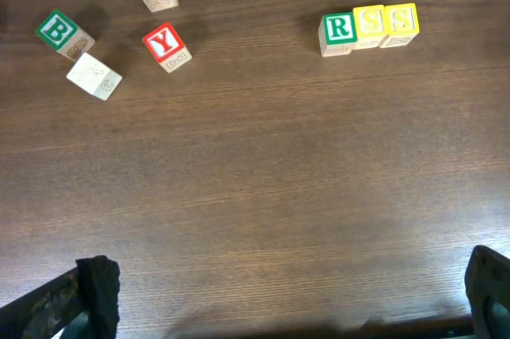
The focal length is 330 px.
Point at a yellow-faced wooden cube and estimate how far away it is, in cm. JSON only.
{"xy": [401, 16], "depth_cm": 31.6}
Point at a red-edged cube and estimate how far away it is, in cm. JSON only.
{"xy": [165, 44], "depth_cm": 30.9}
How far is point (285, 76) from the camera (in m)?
0.341
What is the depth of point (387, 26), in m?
0.315
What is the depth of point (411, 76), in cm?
34.4
